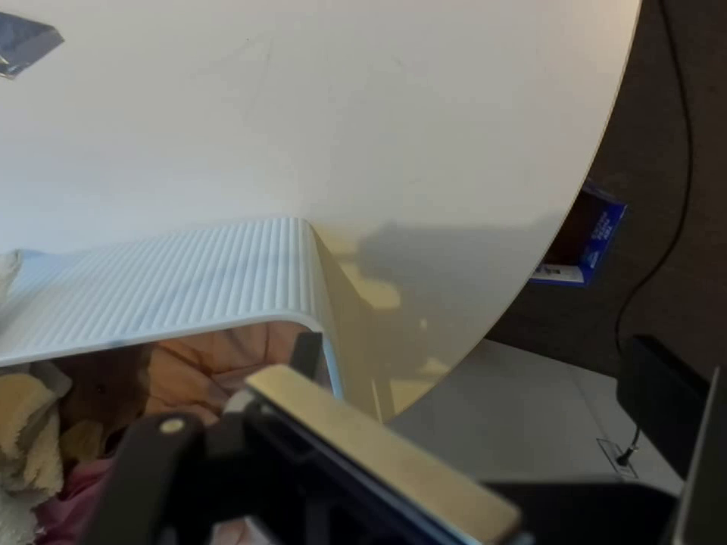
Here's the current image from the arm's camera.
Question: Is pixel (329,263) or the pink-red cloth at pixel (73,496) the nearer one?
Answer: the pink-red cloth at pixel (73,496)

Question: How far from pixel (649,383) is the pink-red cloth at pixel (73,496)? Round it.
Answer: 36 centimeters

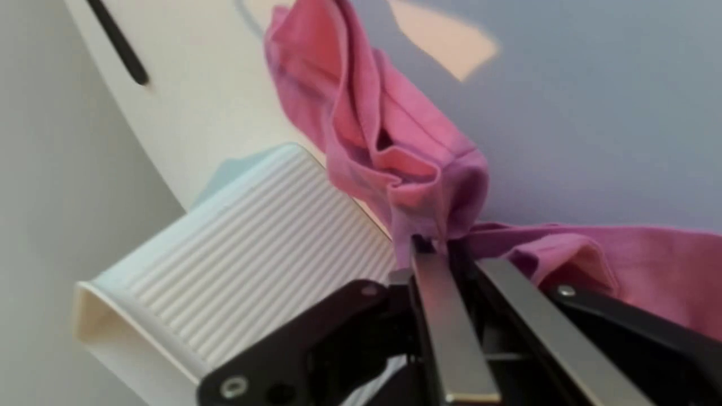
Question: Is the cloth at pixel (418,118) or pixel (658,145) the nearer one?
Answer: the cloth at pixel (418,118)

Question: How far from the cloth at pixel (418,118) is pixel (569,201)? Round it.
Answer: 11 centimeters

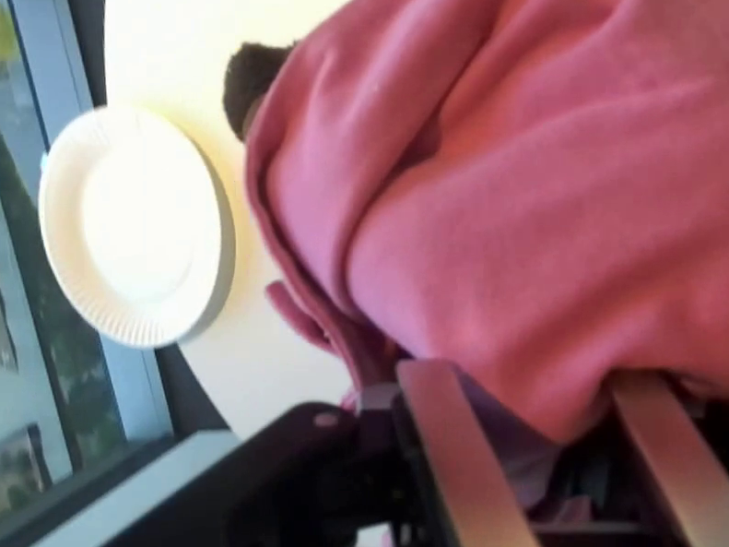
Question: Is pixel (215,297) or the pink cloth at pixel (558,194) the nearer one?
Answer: the pink cloth at pixel (558,194)

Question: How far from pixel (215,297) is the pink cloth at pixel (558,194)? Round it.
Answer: 54 centimeters

